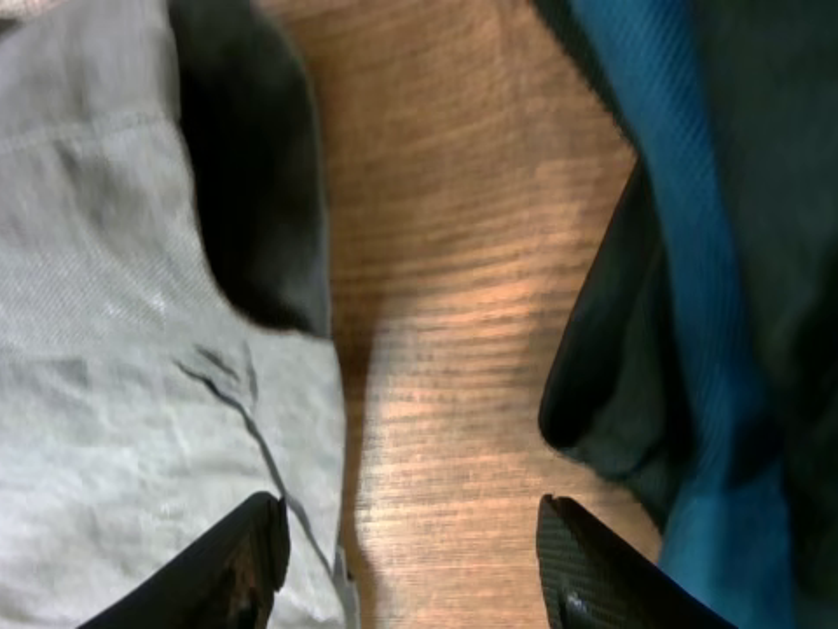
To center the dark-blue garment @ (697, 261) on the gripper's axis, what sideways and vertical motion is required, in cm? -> 4.3 centimetres right and 4.3 centimetres up
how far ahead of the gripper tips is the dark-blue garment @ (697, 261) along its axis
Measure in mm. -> 9 millimetres
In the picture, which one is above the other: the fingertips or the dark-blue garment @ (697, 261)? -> the dark-blue garment @ (697, 261)
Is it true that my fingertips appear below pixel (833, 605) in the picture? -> no
